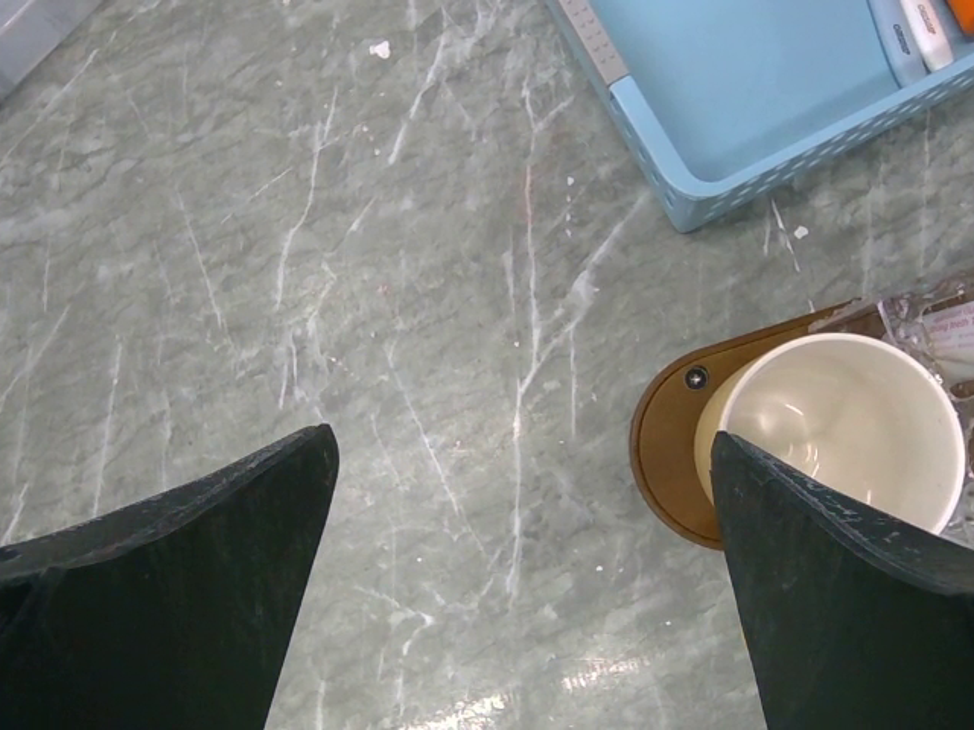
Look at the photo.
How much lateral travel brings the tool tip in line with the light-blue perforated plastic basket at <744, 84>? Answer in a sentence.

The side offset from the fingertips to the light-blue perforated plastic basket at <744, 84> works out to 11.2 centimetres right.

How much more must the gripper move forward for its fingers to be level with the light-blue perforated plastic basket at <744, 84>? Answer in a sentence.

The forward offset of the light-blue perforated plastic basket at <744, 84> from the gripper's fingertips along the gripper's pointing direction is 27.0 centimetres.

